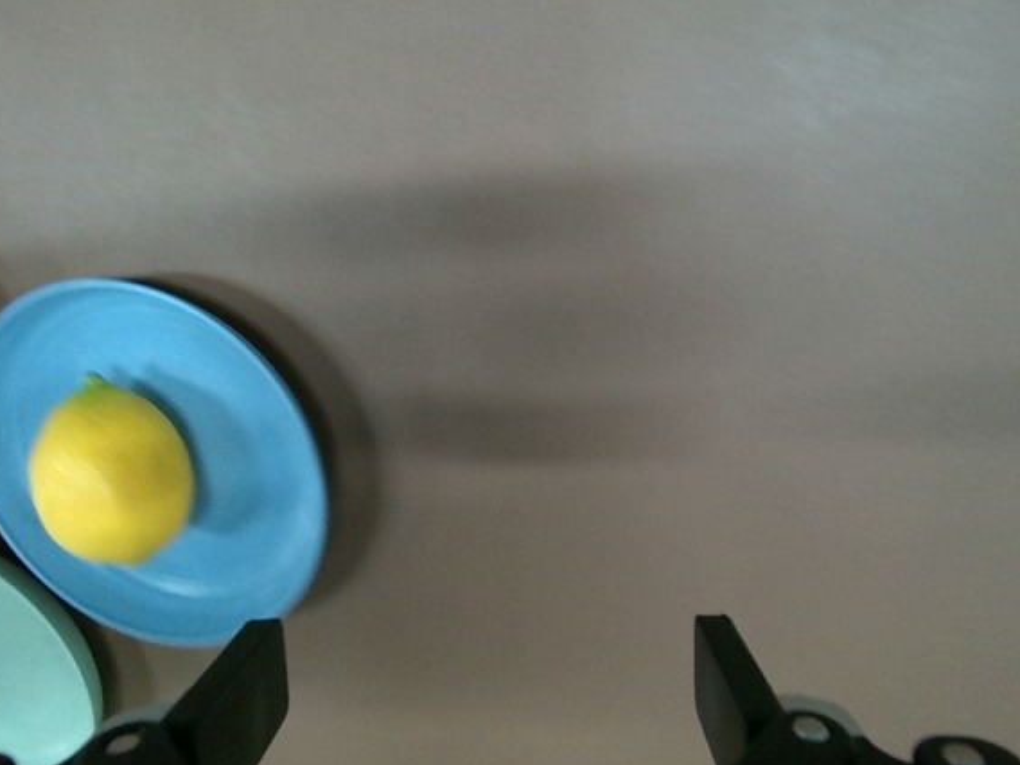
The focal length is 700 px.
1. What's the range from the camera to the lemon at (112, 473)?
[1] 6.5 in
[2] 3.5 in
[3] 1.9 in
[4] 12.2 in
[4]
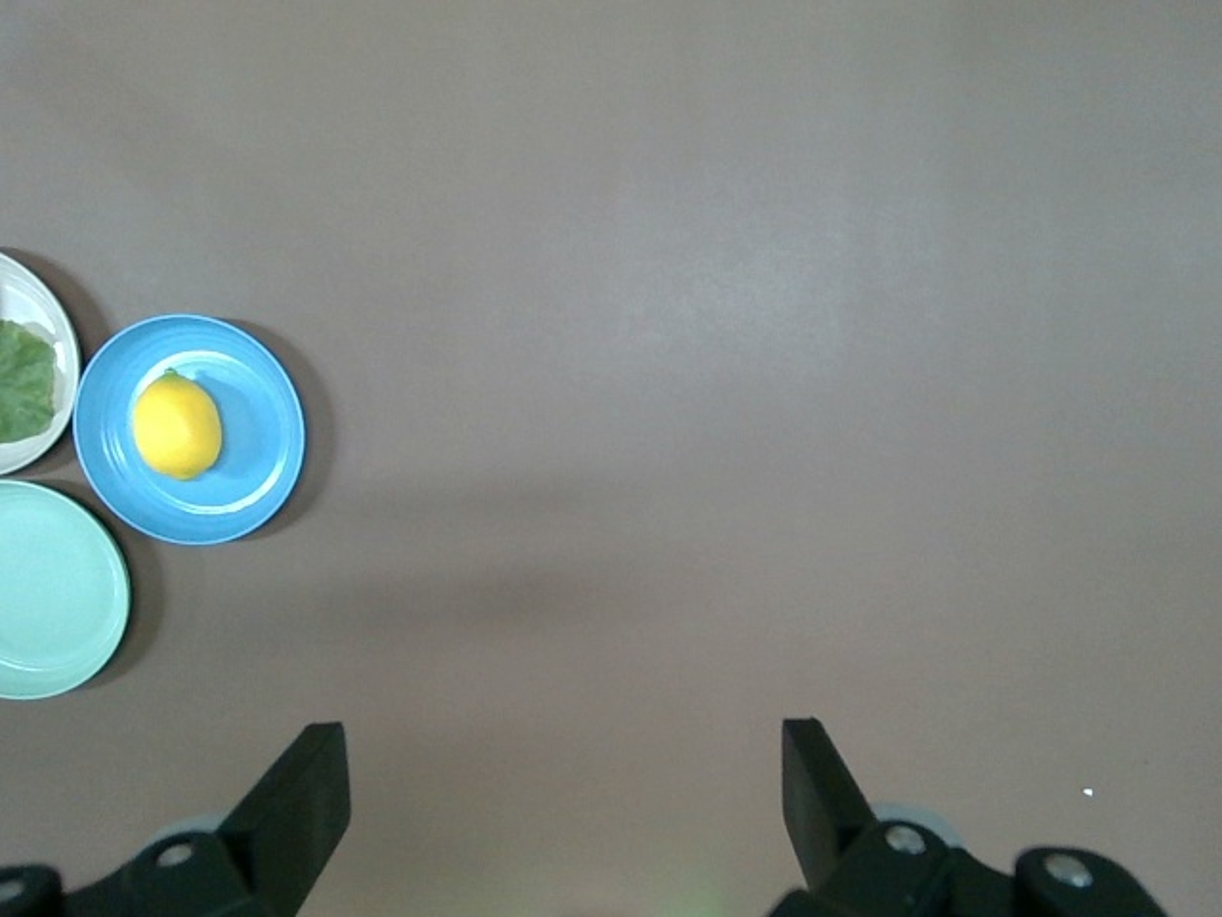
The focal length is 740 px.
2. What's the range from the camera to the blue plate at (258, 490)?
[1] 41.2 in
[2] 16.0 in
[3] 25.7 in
[3]
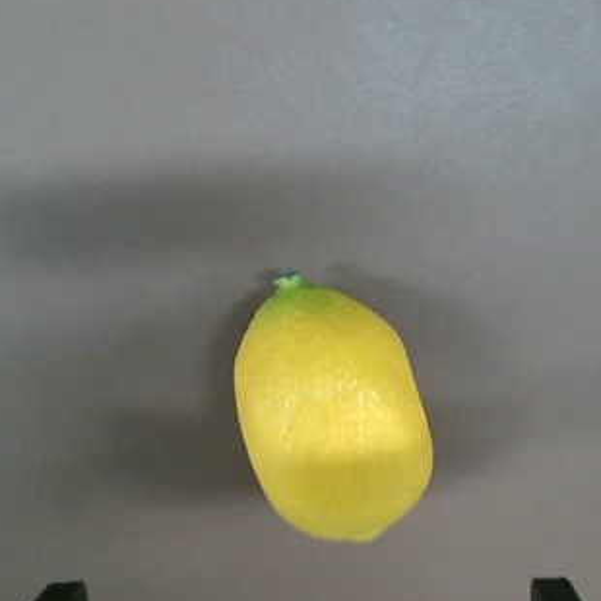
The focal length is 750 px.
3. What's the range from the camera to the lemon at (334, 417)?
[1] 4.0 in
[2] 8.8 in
[2]
